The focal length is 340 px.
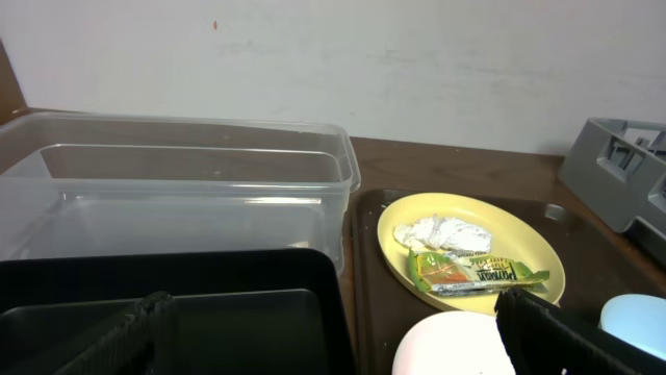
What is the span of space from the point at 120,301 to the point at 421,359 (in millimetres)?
243

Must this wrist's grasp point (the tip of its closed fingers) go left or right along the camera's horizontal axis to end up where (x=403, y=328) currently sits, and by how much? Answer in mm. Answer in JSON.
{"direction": "right", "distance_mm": 56}

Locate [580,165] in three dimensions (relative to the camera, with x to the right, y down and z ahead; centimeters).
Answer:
(36.9, -3.6, 50.7)

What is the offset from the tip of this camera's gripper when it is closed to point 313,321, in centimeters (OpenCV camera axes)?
(-1.7, 7.5, 18.1)

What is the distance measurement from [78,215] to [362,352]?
0.253m

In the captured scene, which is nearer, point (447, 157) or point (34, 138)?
point (34, 138)

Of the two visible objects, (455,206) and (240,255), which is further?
(455,206)

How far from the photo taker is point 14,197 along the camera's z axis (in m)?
0.251

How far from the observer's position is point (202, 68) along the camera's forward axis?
55.6 centimetres

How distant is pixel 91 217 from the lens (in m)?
0.275

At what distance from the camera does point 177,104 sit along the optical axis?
591 mm

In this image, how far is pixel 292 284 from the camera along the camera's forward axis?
0.301 metres

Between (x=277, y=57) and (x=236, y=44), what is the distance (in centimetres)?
6.6

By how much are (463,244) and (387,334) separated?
129mm

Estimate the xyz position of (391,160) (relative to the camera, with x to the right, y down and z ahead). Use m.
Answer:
(0.089, -0.044, 0.541)

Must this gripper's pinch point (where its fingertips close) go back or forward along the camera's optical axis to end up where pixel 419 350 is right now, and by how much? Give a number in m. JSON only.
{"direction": "forward", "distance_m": 0.144}

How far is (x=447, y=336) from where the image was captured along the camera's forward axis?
0.241 meters

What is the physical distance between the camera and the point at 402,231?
36.4cm

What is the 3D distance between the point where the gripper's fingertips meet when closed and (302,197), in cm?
18.4

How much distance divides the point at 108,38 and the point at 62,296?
44.9cm

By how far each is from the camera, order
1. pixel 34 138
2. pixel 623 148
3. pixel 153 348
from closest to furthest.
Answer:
1. pixel 153 348
2. pixel 34 138
3. pixel 623 148

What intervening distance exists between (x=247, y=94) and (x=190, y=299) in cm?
38.9

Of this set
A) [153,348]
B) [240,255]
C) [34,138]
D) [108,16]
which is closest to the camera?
[153,348]

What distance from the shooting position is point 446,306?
0.289 m

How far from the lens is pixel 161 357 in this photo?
0.088 m

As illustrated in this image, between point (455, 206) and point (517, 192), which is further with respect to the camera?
point (517, 192)

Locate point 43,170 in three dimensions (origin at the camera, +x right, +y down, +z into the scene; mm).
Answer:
(-295, -18, 337)
